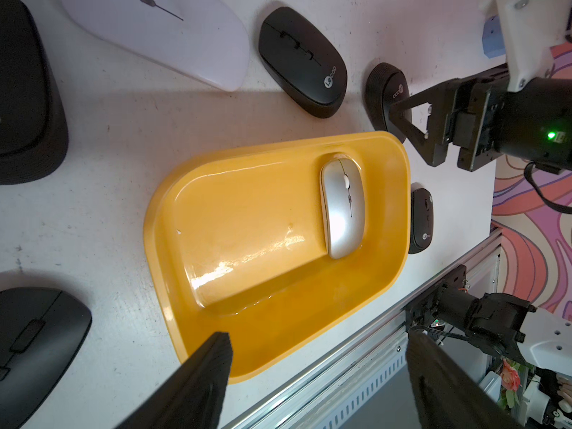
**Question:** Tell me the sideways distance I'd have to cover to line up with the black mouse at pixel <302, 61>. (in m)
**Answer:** left by 0.012 metres

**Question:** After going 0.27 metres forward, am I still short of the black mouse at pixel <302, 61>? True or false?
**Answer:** false

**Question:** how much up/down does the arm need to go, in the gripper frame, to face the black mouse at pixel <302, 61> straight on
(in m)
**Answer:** up by 0.103 metres

